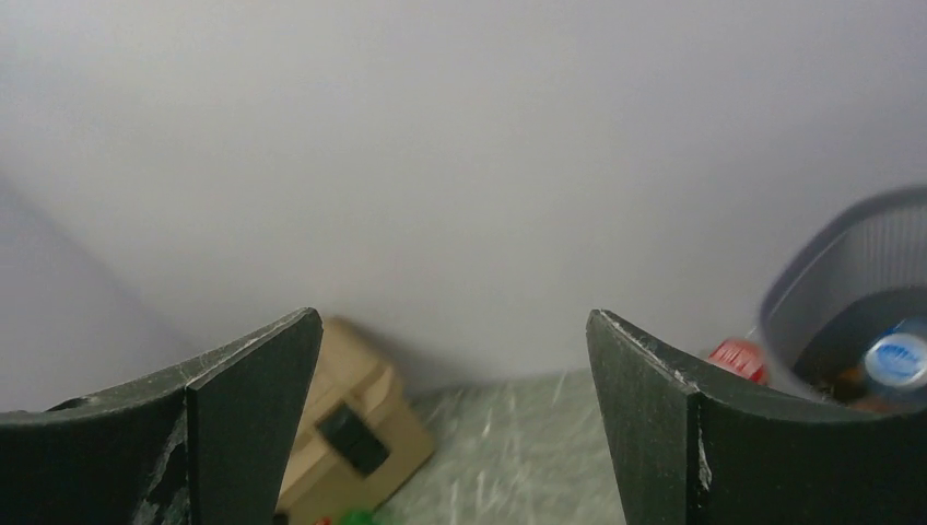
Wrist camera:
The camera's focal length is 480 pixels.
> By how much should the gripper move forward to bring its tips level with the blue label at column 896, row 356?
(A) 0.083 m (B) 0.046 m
(A)
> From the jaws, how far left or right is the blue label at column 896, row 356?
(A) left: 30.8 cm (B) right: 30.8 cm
(B)
